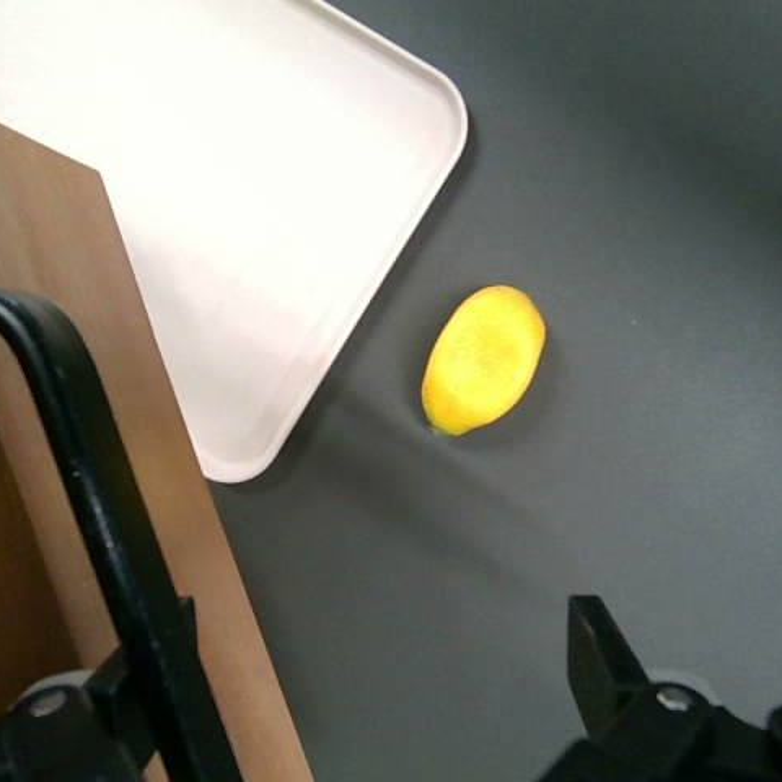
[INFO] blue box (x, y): no blue box in view
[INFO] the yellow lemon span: 9 cm
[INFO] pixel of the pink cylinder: pink cylinder not visible
